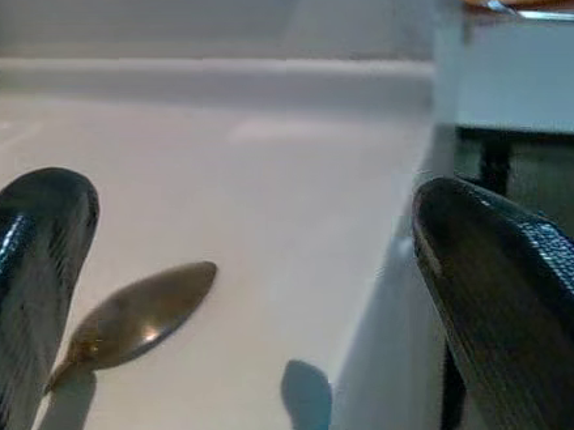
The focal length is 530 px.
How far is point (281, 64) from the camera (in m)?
0.32
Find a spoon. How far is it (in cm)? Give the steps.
Location: (143, 313)
Opposite edges: (64, 359), (216, 273)
Size in the image = sqrt((216 - 64)^2 + (359 - 273)^2) = 175 px
Actual size ≈ 6.9 cm
Depth = focal length * actual size / size in the image = 530 * 6.9 / 175 = 20.9 cm
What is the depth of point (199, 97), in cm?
35.7
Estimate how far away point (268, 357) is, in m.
0.19
